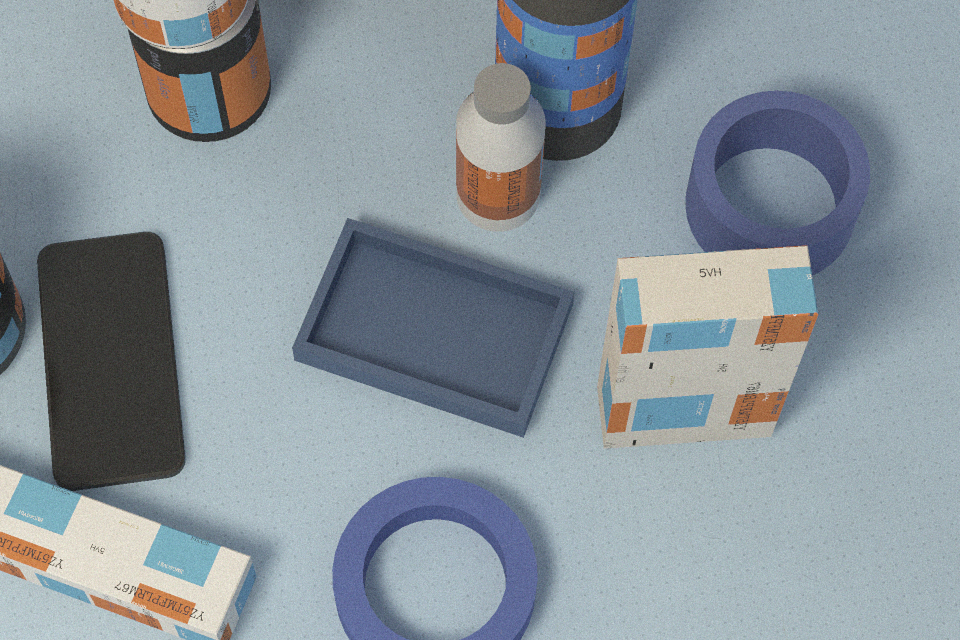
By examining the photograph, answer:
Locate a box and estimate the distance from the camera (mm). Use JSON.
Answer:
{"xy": [703, 344], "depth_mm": 1044}

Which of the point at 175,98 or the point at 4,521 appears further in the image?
the point at 175,98

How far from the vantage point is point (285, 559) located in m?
1.145

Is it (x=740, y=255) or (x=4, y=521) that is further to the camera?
(x=4, y=521)

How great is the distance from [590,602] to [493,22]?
36.5 cm

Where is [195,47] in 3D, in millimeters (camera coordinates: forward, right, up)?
(1148, -154, 148)

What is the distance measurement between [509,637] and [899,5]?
46.8 centimetres

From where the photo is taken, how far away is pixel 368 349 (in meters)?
1.192

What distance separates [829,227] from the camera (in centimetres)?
117.5

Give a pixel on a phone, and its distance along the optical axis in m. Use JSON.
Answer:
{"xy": [110, 361], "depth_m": 1.182}

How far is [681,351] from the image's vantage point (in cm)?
105.0

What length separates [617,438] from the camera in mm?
1158

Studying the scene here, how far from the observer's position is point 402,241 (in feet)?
3.942

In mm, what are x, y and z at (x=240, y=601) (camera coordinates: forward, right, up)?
(1120, -127, -149)

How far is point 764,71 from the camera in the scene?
1.270 metres

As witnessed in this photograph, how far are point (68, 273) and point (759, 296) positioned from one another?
1.345ft

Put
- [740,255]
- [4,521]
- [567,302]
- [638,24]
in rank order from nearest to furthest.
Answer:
1. [740,255]
2. [4,521]
3. [567,302]
4. [638,24]

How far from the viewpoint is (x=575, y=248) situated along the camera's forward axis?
48.09 inches
